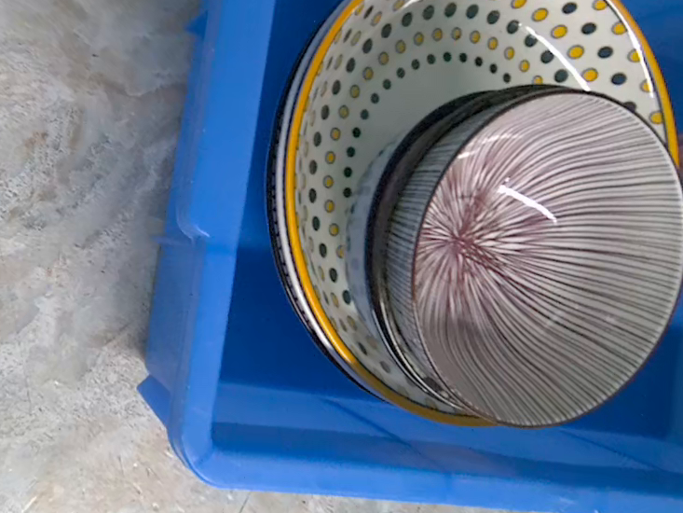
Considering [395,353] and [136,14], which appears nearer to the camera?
[395,353]

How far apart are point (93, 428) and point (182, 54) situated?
175 mm

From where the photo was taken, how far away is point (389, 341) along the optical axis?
25.7 cm

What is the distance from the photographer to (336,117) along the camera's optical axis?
304mm

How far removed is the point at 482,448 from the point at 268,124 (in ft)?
0.544

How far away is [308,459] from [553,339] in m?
0.117

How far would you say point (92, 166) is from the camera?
279mm

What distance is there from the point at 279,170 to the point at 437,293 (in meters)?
0.080

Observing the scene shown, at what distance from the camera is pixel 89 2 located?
0.273 meters

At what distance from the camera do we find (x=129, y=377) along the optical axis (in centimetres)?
29.5

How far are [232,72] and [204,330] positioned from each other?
82 millimetres

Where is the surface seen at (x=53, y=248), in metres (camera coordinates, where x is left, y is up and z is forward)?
(0.131, 0.002, 0.271)

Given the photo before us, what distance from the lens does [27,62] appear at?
0.258m

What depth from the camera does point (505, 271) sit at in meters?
0.307

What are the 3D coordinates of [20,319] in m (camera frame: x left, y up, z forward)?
(0.144, -0.029, 0.264)

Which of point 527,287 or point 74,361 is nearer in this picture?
point 74,361

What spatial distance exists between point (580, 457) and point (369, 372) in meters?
0.115

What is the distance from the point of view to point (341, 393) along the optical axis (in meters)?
0.348

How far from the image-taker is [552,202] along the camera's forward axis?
301mm

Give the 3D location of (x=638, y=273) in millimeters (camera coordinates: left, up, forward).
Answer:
(-104, -4, 294)

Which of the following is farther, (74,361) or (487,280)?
(487,280)
